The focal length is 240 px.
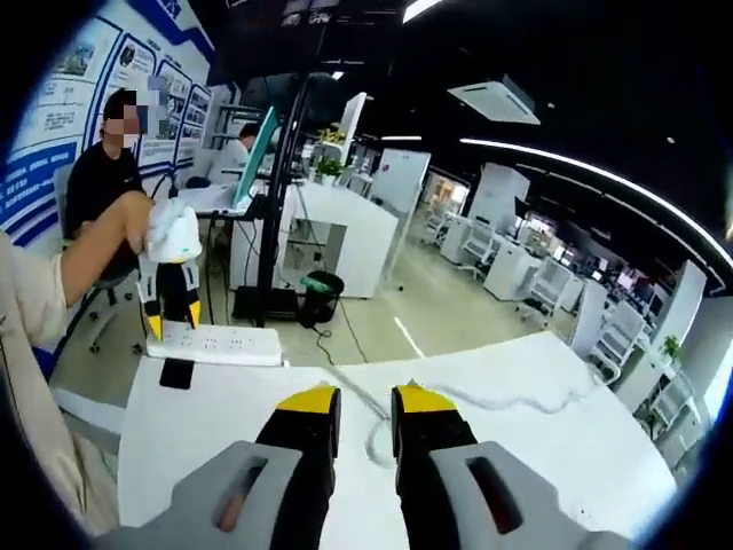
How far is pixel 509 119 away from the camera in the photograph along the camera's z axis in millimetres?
2290

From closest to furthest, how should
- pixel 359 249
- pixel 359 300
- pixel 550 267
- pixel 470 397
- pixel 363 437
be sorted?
pixel 363 437 → pixel 470 397 → pixel 359 249 → pixel 359 300 → pixel 550 267

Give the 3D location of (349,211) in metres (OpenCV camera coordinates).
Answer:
(-0.117, -0.491, 1.721)

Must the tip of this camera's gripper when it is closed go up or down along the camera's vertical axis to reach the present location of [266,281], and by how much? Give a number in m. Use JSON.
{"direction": "up", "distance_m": 0.045}

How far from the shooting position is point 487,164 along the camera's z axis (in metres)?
4.636

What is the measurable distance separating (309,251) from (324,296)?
105.4cm

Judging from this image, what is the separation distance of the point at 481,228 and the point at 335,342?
2.913 meters

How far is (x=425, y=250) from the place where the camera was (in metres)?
4.275

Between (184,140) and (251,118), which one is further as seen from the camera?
(251,118)

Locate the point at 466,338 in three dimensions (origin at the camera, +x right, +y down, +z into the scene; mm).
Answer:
(905, 541, 1992)

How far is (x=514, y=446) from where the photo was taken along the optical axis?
0.889 ft

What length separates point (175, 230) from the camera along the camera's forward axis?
0.210m

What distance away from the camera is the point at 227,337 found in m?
0.326

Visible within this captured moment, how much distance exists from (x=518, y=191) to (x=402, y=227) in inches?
161.34

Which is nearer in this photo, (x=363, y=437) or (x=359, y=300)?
(x=363, y=437)

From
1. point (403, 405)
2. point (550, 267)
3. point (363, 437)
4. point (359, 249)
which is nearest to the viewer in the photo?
point (403, 405)

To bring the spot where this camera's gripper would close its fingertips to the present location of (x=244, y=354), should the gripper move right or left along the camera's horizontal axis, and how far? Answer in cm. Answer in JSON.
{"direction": "left", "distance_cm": 18.9}

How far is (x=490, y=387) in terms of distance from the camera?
0.399 meters

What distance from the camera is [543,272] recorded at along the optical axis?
2720 millimetres

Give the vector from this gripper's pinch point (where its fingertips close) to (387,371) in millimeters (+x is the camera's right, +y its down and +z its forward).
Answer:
(25, 102, 257)

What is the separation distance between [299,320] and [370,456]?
145.1cm

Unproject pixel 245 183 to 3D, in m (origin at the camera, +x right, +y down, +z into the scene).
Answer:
(-0.291, -0.229, 0.502)

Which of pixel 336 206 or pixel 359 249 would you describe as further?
pixel 359 249

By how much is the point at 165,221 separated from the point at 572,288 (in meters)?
5.318

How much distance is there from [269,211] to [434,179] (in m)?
4.868

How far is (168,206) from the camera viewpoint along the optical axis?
0.195m

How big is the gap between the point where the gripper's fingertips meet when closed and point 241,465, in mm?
94
